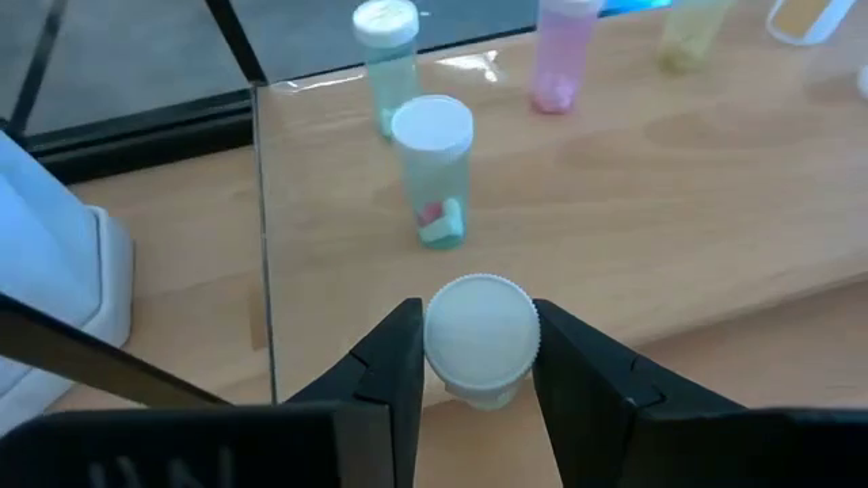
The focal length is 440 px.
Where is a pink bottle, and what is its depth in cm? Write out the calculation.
Position in the image: (567, 39)
Edges: (536, 53), (585, 57)
Size in the image = sqrt((585 - 536)**2 + (57 - 53)**2) = 49 px
Actual size ~ 2.3 cm
Distance = focal length * actual size / size in the image = 440 * 2.3 / 49 = 20.7 cm
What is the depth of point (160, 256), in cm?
24.6
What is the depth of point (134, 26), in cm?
195.0
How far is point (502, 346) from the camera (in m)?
0.10
